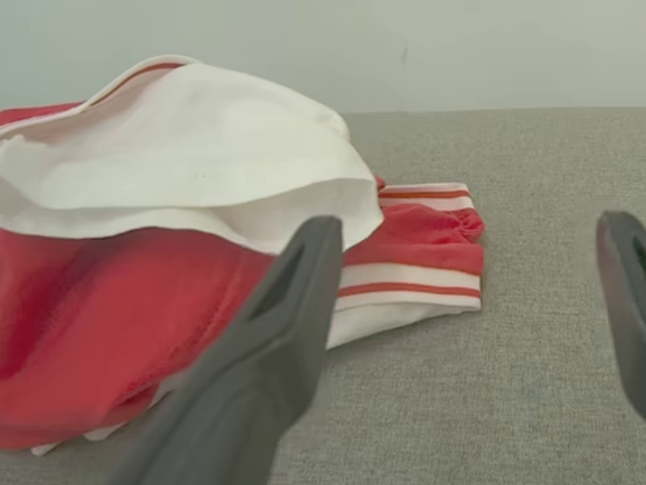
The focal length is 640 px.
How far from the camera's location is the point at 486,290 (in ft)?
0.916

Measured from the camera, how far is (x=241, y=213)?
22.5cm

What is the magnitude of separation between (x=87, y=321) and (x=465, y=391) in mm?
132

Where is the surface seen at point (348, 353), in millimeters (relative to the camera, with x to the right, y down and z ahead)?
(11, 45, 268)

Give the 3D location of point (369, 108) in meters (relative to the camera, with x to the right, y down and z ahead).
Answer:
(0.049, -0.143, 0.683)

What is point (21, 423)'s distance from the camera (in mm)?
234

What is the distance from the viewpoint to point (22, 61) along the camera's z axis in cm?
78.9

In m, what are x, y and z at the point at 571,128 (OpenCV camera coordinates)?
(0.168, -0.079, 0.411)

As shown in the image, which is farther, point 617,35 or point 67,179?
point 617,35

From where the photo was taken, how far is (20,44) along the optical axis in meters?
0.779

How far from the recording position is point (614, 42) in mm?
560

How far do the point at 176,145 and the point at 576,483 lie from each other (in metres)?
0.184

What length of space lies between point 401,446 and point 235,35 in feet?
1.819

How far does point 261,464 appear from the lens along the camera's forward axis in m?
0.082

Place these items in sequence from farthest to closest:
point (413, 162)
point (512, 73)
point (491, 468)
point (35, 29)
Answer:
point (35, 29)
point (512, 73)
point (413, 162)
point (491, 468)

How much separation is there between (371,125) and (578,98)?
25.3cm

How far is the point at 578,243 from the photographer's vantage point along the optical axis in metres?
0.291

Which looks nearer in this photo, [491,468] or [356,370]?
[491,468]

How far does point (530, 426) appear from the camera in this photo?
219 millimetres

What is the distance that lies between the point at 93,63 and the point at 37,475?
1.928ft

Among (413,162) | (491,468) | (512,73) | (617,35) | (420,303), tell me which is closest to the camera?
(491,468)

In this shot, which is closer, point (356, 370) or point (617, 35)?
point (356, 370)

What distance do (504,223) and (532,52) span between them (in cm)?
34.5
